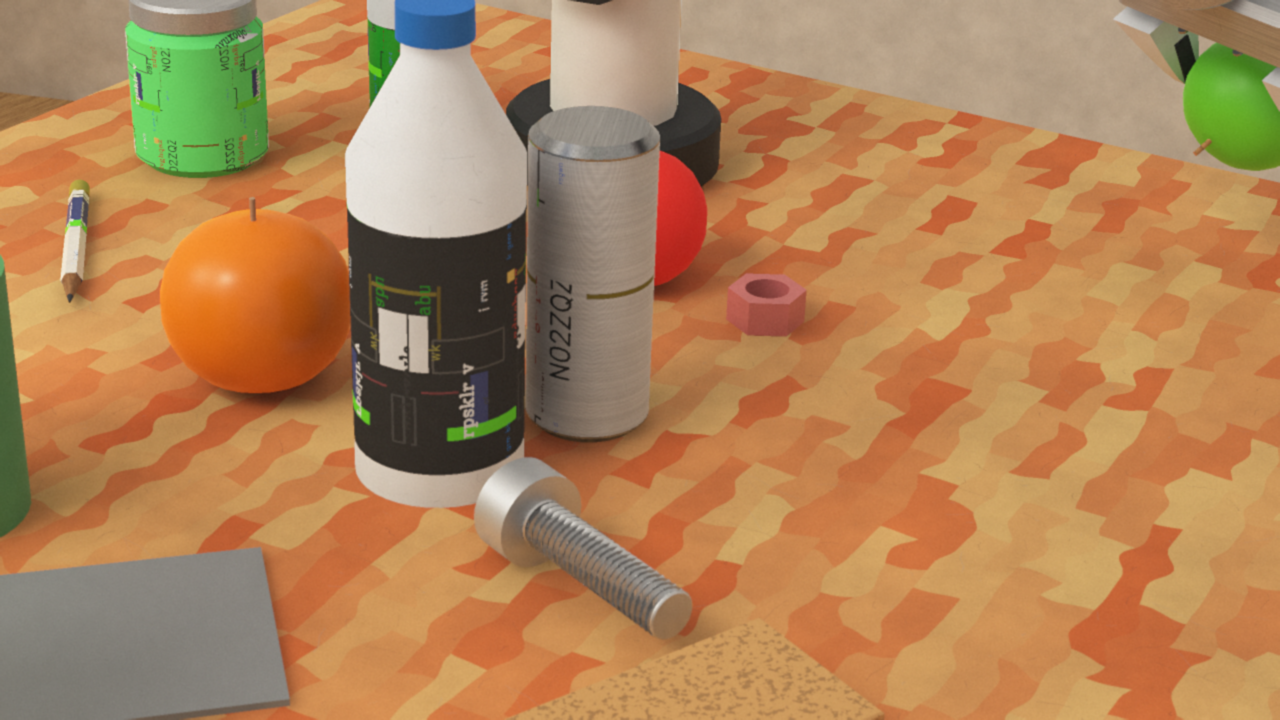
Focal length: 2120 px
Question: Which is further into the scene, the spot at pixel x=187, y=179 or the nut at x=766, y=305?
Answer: spot at pixel x=187, y=179

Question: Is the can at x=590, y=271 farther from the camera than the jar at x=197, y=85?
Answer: no

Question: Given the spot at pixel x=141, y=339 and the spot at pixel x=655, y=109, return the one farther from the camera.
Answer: spot at pixel x=655, y=109

